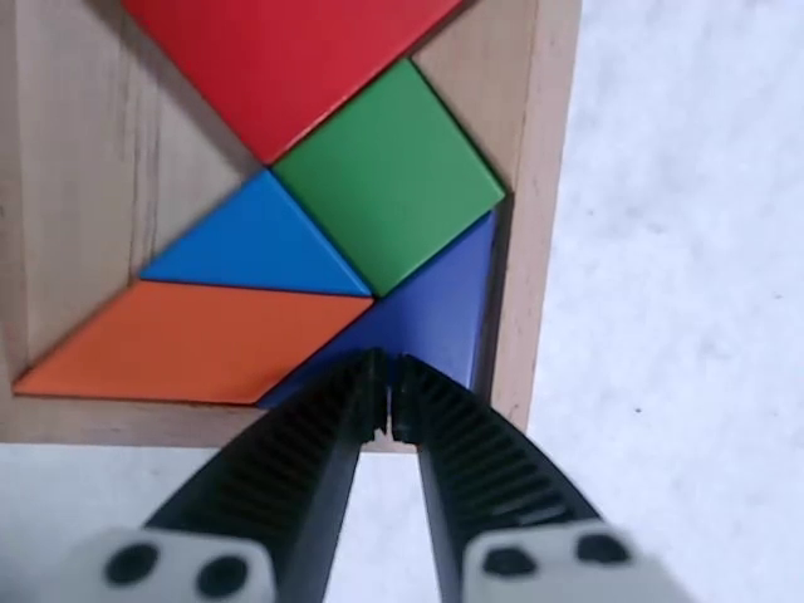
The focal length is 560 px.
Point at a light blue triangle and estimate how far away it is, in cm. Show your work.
Pixel: (258, 245)
Edges: (255, 288), (264, 172)
Apparent size = sqrt((264 - 255)^2 + (288 - 172)^2) = 116 px
Real size ≈ 2.3 cm
Depth = focal length * real size / apparent size = 560 * 2.3 / 116 = 11.1 cm
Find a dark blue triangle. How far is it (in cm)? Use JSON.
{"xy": [434, 315], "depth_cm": 12.3}
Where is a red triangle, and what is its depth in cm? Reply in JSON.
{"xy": [283, 57], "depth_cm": 10.7}
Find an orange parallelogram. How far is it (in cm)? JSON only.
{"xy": [190, 343], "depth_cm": 11.8}
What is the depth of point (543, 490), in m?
0.09
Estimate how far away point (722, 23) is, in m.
0.13
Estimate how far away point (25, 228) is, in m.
0.12
